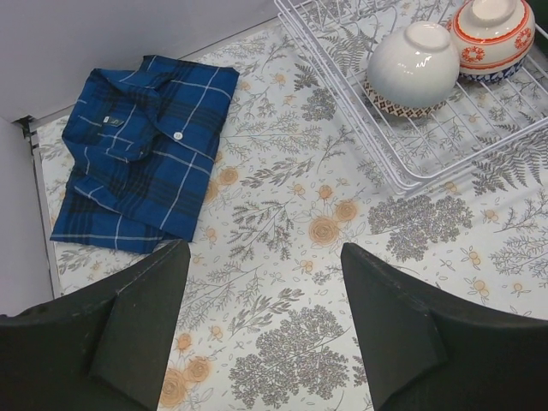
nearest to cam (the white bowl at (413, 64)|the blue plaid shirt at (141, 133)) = white bowl
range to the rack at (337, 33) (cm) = 55.2
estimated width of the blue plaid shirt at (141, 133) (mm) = 221
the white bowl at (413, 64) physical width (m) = 0.109
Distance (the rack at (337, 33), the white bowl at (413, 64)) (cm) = 19.3
